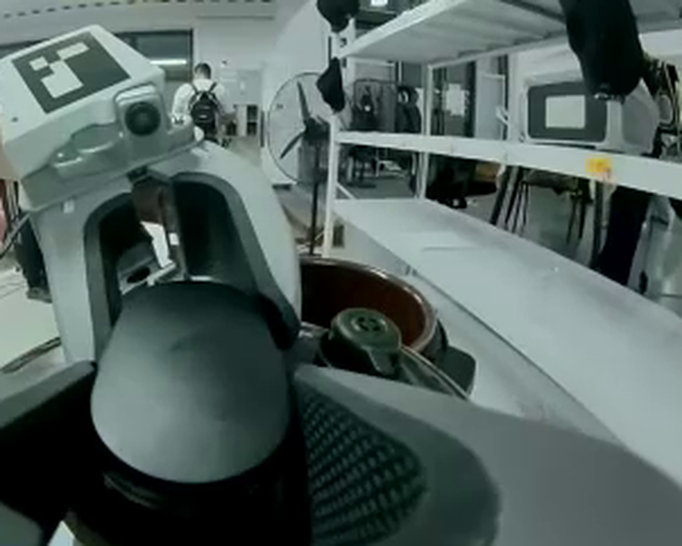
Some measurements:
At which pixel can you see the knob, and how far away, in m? (x=191, y=370), 0.09 m
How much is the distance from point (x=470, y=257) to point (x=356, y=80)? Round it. Just about 4.51 m.
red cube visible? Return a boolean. False
